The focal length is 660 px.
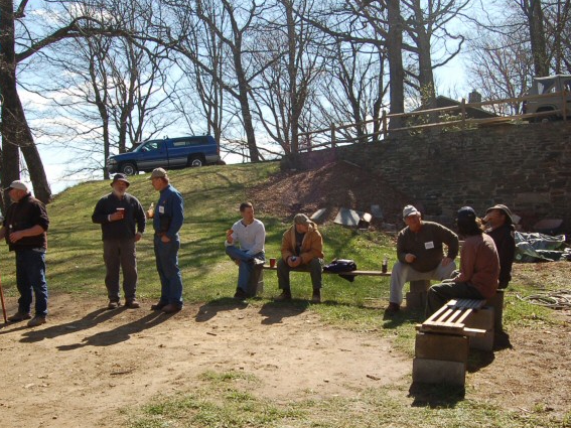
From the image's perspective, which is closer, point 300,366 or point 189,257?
point 300,366

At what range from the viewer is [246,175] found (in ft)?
75.4

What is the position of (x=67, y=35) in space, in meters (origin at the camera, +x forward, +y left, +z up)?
(15.98, 5.27, 4.32)

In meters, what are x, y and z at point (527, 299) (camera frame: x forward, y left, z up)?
(9.36, -3.33, -1.19)

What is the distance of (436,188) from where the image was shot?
1997 centimetres

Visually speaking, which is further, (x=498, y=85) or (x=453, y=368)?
(x=498, y=85)

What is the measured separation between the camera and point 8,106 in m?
16.2

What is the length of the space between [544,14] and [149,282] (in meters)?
26.4

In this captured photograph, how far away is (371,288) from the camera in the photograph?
9.99 meters

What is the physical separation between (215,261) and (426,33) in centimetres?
1599

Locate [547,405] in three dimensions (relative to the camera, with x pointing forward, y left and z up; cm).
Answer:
(488, -189, -139)

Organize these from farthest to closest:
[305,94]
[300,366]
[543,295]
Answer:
[305,94] → [543,295] → [300,366]

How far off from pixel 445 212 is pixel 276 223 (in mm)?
5727

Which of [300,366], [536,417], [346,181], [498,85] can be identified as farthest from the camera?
[498,85]

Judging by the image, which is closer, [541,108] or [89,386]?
[89,386]

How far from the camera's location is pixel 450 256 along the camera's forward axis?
7.82 m

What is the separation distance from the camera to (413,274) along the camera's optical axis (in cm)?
829

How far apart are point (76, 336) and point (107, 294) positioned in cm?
242

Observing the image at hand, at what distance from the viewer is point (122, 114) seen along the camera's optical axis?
37.2 meters

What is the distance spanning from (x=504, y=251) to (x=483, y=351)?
57.3 inches

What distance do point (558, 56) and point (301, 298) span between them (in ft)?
78.6

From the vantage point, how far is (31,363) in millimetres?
6114

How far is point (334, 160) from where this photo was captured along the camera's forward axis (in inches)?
860
